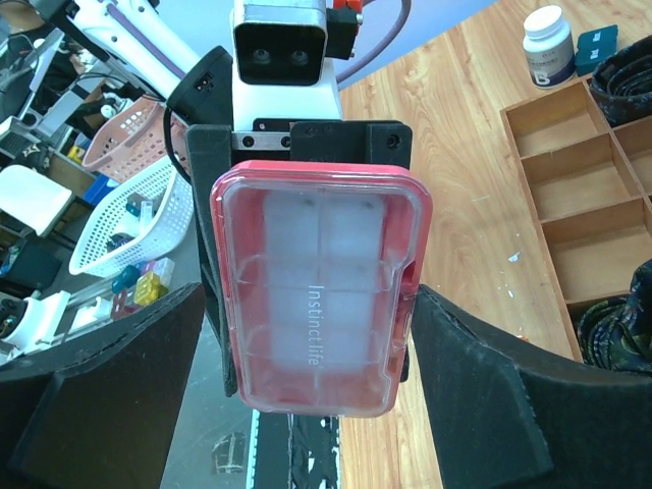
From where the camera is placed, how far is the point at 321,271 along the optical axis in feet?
0.461

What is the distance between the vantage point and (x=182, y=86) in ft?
0.805

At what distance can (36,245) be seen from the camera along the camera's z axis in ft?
11.600

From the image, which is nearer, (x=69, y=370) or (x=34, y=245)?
(x=69, y=370)

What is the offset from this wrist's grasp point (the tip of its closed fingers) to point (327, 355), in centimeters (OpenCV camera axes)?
(0.8, 2.5, 0.6)

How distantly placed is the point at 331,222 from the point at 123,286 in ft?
2.618

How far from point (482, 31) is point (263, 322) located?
2.242 ft

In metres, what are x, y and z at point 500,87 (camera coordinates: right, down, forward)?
(0.253, -0.220, 0.559)

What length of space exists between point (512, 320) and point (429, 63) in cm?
48.0

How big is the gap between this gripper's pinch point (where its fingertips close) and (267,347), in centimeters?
2.6

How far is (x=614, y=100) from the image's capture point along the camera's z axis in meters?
0.363

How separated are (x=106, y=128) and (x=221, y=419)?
0.861m

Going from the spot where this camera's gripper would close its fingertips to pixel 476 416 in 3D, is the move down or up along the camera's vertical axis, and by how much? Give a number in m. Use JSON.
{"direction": "down", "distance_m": 0.018}

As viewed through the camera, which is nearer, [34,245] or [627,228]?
[627,228]

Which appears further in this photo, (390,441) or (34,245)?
(34,245)

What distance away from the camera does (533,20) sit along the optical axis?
1.515 feet

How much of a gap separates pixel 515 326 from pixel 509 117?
0.249 meters

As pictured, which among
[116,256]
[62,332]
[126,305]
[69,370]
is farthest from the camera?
[62,332]

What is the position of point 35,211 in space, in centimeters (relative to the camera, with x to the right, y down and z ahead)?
(-230.0, -24.3, 313.3)

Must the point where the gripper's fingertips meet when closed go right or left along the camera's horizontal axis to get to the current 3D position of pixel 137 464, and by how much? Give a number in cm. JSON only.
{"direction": "left", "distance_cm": 3.9}

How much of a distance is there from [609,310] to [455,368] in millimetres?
289

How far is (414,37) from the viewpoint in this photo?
2.400 feet

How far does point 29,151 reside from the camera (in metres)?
3.685

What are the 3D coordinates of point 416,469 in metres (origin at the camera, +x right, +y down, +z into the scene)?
(0.088, 0.216, 0.373)

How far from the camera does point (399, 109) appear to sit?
662mm

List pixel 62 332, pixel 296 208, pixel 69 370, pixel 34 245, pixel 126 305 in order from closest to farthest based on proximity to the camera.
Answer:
pixel 69 370 → pixel 296 208 → pixel 126 305 → pixel 62 332 → pixel 34 245

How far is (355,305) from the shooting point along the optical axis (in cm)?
14.6
